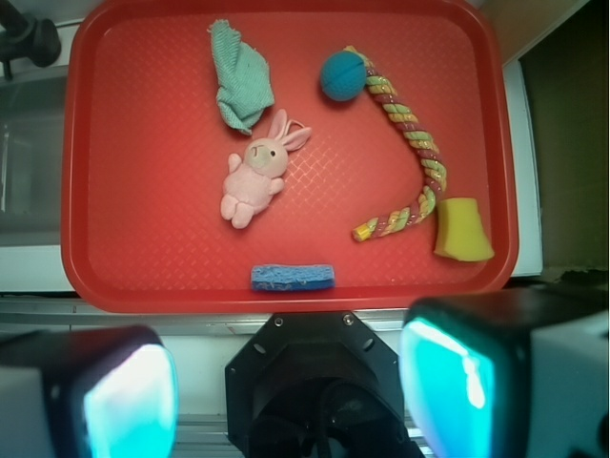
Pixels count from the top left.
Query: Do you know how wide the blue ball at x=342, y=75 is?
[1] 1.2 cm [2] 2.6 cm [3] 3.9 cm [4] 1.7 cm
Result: 3
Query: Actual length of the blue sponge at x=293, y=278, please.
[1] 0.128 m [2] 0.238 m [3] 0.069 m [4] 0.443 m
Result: 3
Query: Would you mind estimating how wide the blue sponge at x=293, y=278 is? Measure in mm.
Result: 21 mm
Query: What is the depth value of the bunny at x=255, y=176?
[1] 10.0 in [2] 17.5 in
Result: 1
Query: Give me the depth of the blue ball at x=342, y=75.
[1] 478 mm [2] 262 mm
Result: 2
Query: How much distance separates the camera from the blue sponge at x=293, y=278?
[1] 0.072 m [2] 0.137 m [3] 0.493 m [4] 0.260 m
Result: 4
